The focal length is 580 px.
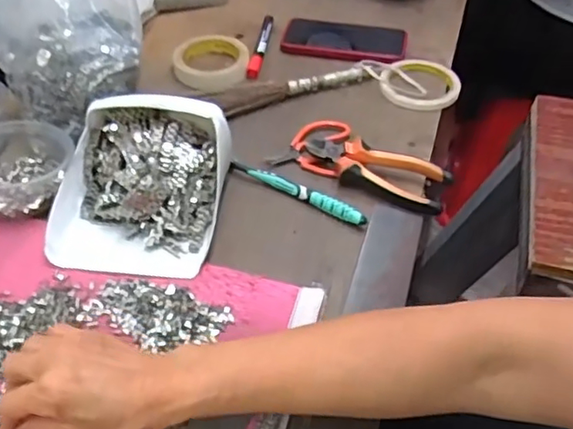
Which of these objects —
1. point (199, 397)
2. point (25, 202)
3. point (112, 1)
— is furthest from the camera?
point (112, 1)

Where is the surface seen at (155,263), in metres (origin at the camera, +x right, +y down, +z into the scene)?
(-0.119, 0.044, 0.519)

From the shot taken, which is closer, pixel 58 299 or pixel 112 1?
pixel 58 299

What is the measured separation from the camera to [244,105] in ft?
2.22

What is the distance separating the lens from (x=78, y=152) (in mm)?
559

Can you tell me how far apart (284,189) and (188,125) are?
11.7 centimetres

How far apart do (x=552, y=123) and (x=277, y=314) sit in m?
0.47

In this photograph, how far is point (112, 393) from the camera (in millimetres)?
369

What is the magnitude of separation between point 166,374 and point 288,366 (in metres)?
0.08

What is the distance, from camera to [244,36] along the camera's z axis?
0.82 m

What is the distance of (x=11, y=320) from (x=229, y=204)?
22.6 centimetres

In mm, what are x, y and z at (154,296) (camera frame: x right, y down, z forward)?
(-111, 70, 483)

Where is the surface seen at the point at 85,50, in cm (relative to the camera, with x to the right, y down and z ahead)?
(-20.6, -16.9, 58.3)

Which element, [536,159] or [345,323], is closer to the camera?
[345,323]

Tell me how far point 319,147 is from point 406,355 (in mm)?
288

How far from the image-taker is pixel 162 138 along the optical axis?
1.827ft

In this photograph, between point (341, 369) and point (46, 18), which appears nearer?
point (341, 369)

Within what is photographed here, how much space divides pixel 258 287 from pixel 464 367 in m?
0.19

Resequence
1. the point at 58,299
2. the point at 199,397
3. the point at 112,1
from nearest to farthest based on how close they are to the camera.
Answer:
the point at 199,397 → the point at 58,299 → the point at 112,1

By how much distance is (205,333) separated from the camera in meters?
0.47

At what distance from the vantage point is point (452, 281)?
1068 mm

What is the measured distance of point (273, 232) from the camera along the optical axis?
0.57m

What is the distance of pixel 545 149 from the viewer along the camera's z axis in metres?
0.70
